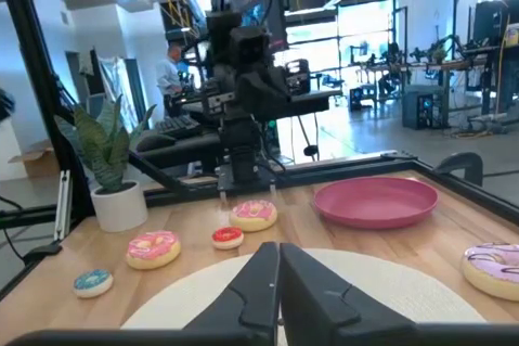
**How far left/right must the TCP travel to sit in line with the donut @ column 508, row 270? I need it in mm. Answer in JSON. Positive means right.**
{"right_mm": 246}

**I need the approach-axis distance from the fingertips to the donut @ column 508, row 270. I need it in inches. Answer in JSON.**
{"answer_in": 8.0}

